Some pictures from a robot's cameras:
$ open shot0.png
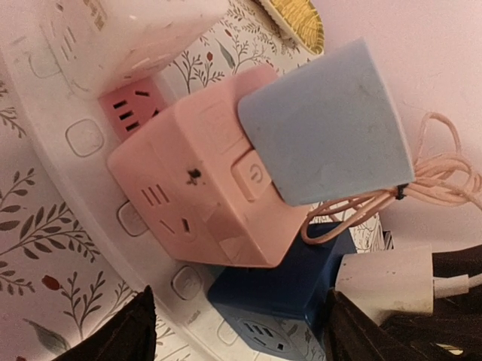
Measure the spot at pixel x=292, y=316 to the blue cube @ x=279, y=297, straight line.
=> 1.1 cm
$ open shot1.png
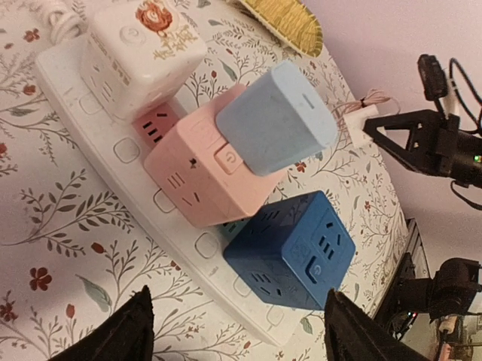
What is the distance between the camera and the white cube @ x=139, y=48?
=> 11.2 cm
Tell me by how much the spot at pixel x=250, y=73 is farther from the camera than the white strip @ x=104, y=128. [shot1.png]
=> 14.3 cm
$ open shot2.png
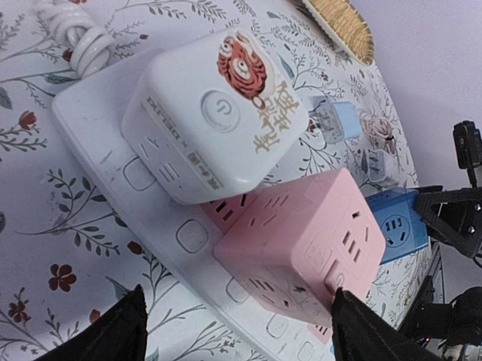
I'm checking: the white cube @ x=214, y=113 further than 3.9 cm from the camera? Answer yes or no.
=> yes
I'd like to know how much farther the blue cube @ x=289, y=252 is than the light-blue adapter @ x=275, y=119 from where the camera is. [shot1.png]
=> 2.9 cm
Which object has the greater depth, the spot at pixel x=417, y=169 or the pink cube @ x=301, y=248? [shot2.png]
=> the spot at pixel x=417, y=169
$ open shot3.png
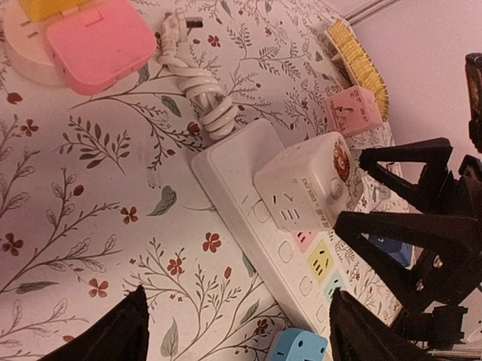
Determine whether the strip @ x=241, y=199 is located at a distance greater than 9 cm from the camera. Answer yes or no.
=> yes
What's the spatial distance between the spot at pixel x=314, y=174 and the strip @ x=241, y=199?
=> 5.8 cm
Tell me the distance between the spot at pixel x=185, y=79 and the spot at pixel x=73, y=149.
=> 10.9 cm
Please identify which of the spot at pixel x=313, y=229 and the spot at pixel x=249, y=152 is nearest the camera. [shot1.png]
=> the spot at pixel x=249, y=152
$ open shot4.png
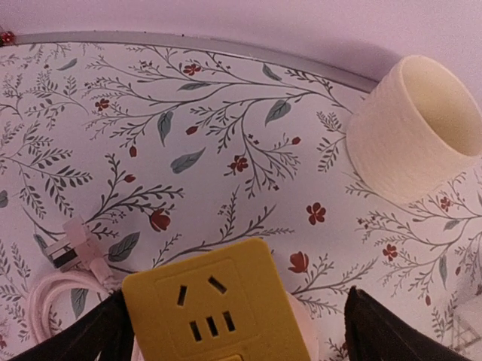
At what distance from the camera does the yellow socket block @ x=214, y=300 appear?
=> 8.4 cm
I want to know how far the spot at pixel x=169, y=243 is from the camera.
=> 17.5 cm
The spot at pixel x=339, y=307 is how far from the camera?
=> 16.4 cm
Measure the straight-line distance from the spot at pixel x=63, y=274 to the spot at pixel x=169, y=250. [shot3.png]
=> 7.6 cm
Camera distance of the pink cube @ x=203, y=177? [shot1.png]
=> 12.4 cm
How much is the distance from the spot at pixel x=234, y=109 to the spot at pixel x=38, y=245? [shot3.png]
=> 17.1 cm
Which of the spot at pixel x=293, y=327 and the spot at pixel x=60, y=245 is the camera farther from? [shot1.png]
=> the spot at pixel x=293, y=327
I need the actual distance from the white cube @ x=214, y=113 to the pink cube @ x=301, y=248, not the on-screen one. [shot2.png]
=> 5.7 cm
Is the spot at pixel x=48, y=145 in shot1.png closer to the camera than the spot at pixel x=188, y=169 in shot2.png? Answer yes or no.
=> no
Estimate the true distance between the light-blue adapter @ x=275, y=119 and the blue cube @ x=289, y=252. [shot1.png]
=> 7.2 cm
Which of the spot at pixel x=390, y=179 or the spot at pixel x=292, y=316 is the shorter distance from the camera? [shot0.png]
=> the spot at pixel x=390, y=179
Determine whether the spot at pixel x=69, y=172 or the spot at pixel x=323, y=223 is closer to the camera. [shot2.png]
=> the spot at pixel x=323, y=223
